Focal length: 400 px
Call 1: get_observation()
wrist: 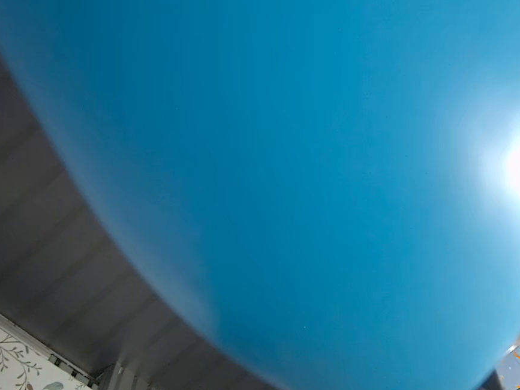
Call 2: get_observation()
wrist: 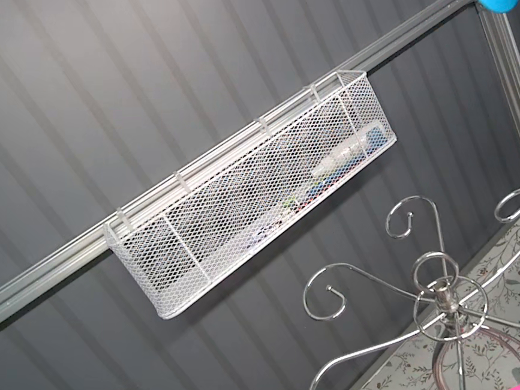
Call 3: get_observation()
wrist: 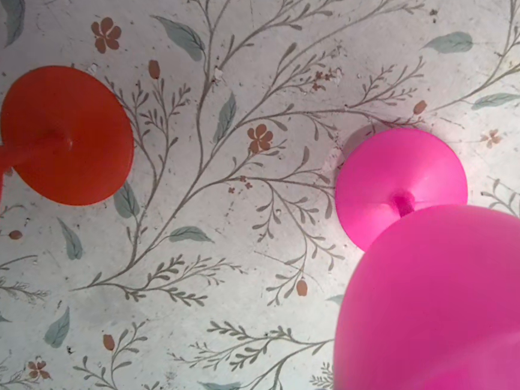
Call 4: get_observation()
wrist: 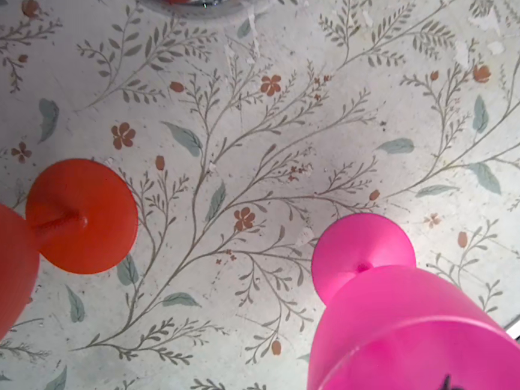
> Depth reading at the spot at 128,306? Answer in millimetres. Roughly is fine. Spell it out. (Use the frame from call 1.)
Seven hundred nine millimetres
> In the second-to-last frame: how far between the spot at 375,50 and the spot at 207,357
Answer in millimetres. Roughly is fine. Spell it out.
Two hundred twelve millimetres
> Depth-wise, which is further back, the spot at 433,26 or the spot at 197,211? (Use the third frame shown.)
The spot at 197,211
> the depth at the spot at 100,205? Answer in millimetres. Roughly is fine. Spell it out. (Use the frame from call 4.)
Three hundred one millimetres
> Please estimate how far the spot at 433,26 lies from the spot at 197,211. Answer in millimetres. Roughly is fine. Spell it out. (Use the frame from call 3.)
One hundred sixty-eight millimetres
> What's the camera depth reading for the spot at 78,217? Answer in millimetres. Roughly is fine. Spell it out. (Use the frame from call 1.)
Six hundred fifty millimetres
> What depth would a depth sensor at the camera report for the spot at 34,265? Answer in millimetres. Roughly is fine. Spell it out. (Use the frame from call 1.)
Six hundred seventy-three millimetres
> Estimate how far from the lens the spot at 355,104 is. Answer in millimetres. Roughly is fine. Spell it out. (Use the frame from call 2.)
Five hundred fifty-eight millimetres
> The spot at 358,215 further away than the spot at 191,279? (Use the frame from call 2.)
Yes
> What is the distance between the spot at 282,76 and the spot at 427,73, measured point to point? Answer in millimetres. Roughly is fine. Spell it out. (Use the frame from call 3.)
Eighty millimetres
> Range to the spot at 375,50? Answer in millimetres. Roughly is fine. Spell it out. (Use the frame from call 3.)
Two hundred ten millimetres
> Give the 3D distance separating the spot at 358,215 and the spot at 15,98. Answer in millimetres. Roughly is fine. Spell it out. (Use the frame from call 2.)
Five hundred twenty millimetres
